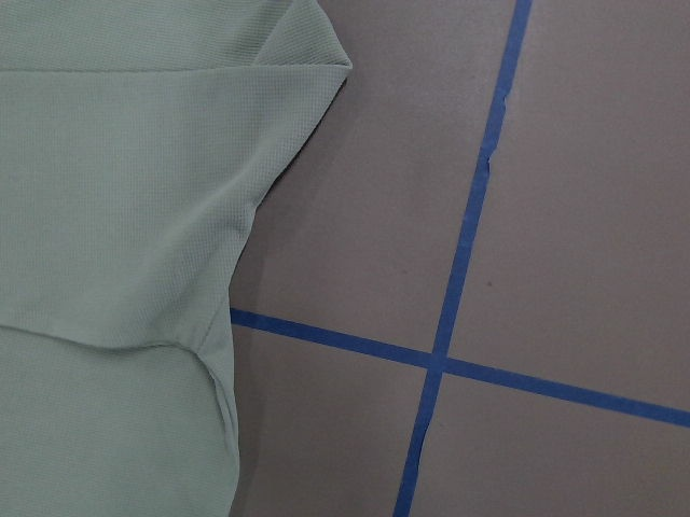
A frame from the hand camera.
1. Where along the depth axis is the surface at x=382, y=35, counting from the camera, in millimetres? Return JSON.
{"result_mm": 321}
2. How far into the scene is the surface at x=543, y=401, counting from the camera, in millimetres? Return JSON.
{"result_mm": 320}
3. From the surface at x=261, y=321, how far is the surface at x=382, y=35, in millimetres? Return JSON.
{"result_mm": 200}
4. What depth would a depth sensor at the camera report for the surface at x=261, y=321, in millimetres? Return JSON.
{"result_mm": 319}
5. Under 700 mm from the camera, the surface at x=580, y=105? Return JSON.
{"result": true}
